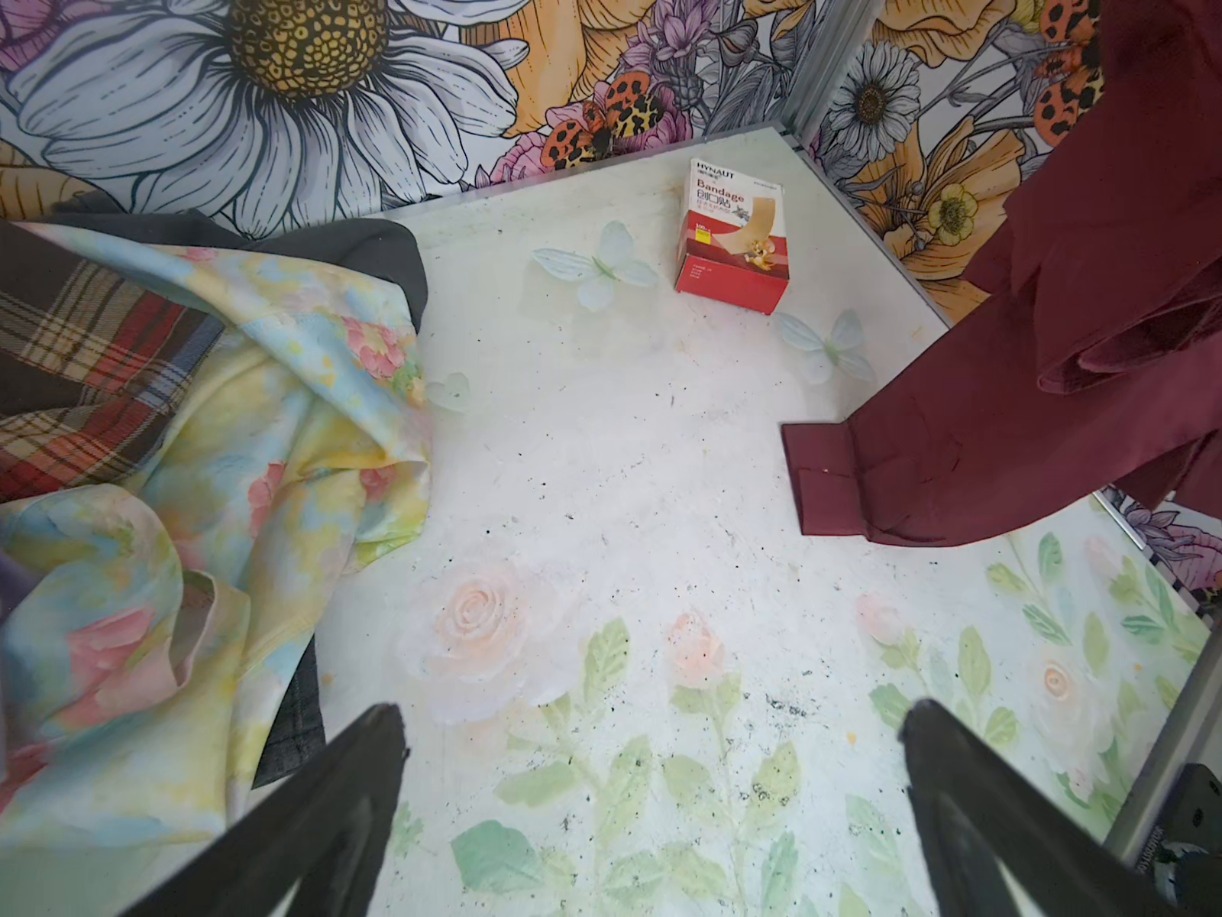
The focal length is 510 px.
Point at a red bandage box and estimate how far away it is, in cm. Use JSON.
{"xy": [733, 234], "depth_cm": 49.8}
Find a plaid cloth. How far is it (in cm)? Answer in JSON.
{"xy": [72, 354], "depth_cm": 25.2}
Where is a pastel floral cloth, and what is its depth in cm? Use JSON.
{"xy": [270, 498], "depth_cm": 27.5}
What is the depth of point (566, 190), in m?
0.526
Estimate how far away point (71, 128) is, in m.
0.319
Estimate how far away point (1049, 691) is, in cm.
42.6
